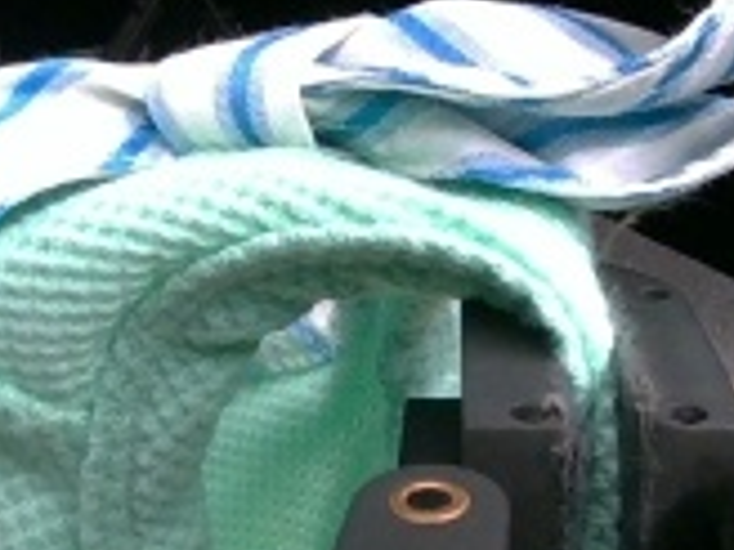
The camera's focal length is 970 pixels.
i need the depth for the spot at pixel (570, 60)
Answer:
10.6 cm
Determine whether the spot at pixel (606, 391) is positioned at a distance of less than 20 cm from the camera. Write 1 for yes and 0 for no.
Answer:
1
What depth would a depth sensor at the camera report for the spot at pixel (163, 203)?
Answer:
9.7 cm
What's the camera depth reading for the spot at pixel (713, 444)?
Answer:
7.4 cm
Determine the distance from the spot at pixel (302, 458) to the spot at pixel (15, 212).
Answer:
5.0 cm
